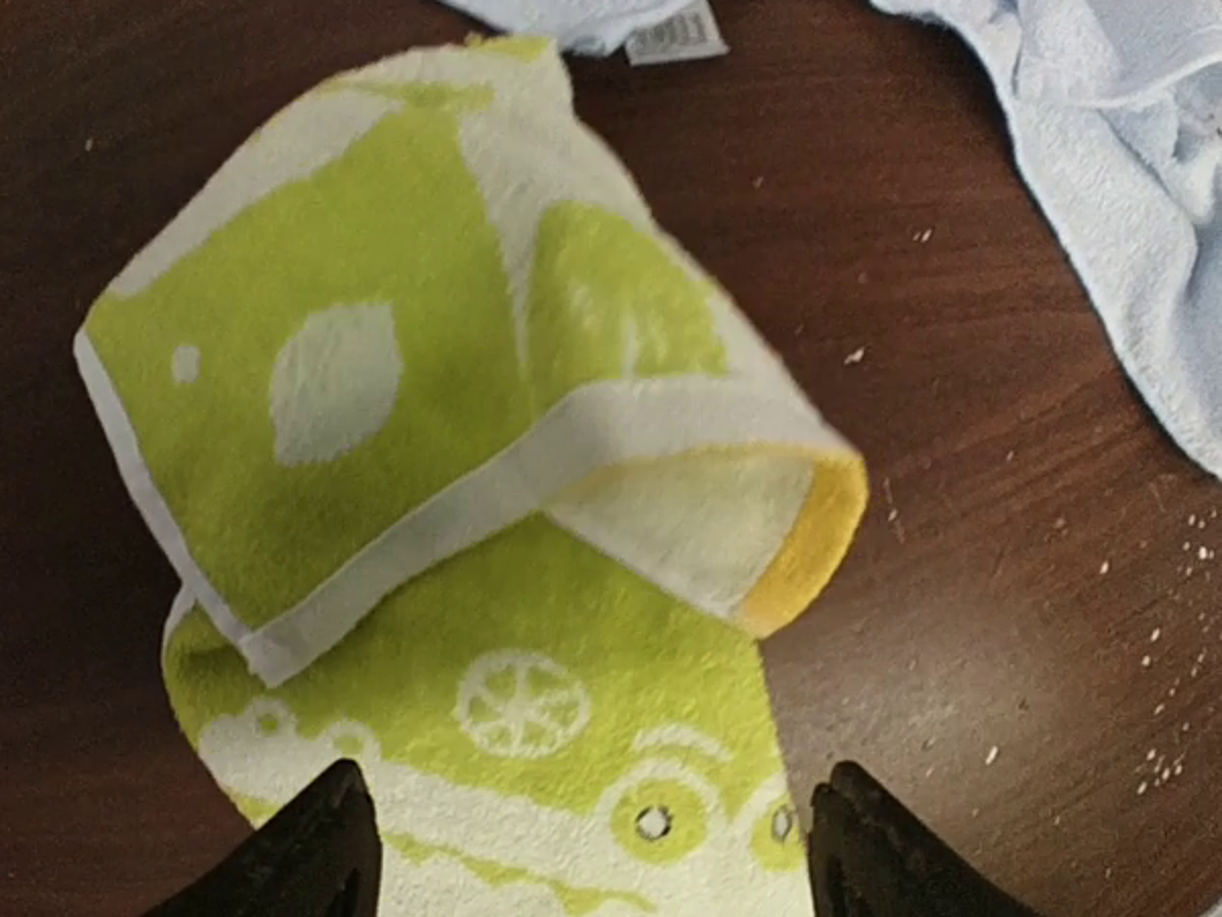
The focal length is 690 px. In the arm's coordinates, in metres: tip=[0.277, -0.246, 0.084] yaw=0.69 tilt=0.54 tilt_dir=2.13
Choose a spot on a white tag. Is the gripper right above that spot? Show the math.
White tag: pixel (689, 35)
Spot straight below the gripper: (573, 697)
Error right in the picture ≈ 0.033 m
Error up in the picture ≈ 0.188 m
Picture right, in the arm's axes = (cos(yaw), sin(yaw)) = (cos(0.69), sin(0.69)) = (0.771, 0.637)
Picture up, in the arm's axes = (-sin(yaw), cos(yaw)) = (-0.637, 0.771)
Move = error right × picture right + error up × picture up = 0.033 × (0.771, 0.637) + 0.188 × (-0.637, 0.771) = (-0.094, 0.166) m
Goal = tip + move = (0.277, -0.246) + (-0.094, 0.166) = (0.183, -0.080) m
Length of the move = √((-0.094)² + 0.166²) = 0.191 m
Lined up (within 0.02 m)? 0.191 ≥ 0.02, so no
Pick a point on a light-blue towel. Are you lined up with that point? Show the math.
Light-blue towel: pixel (1106, 72)
Spot straight below the gripper: (573, 697)
Error right in the picture ≈ 0.179 m
Error up in the picture ≈ 0.190 m
Picture right, in the arm's axes = (cos(yaw), sin(yaw)) = (cos(0.69), sin(0.69)) = (0.771, 0.637)
Picture up, in the arm's axes = (-sin(yaw), cos(yaw)) = (-0.637, 0.771)
Move = error right × picture right + error up × picture up = 0.179 × (0.771, 0.637) + 0.190 × (-0.637, 0.771) = (0.017, 0.261) m
Goal = tip + move = (0.277, -0.246) + (0.017, 0.261) = (0.294, 0.015) m
Length of the move = √(0.017² + 0.261²) = 0.262 m
Lined up (within 0.02 m)? 0.262 ≥ 0.02, so no
